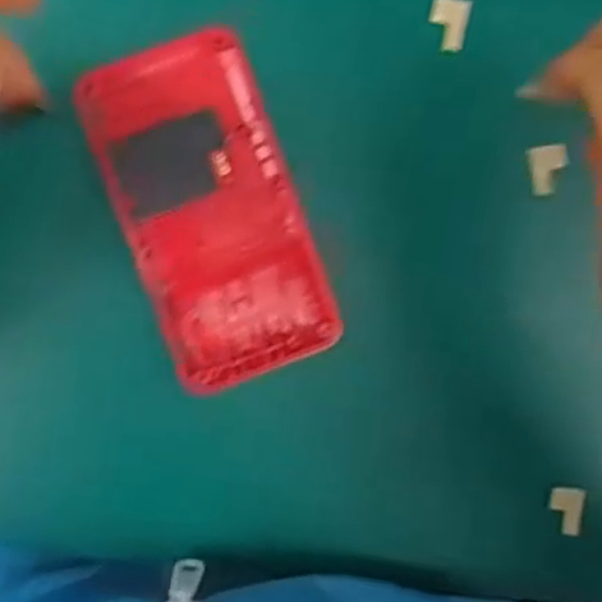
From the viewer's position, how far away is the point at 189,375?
0.982ft

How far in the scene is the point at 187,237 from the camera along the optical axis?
29.6 centimetres

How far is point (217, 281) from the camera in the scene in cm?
30.1

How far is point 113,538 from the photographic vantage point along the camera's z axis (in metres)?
0.341

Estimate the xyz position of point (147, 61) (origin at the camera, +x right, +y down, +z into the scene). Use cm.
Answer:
(-5.5, -8.5, 28.9)

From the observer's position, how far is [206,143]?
29.6 cm

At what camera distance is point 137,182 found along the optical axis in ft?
0.955

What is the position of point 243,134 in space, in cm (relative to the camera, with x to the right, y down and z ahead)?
(-2.2, -6.0, 29.8)

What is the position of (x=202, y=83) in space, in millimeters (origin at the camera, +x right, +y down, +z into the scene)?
(-36, -78, 293)

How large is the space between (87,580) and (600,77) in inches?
9.09

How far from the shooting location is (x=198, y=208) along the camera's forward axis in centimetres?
29.7

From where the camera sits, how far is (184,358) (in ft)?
0.982

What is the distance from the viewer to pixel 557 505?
350 mm
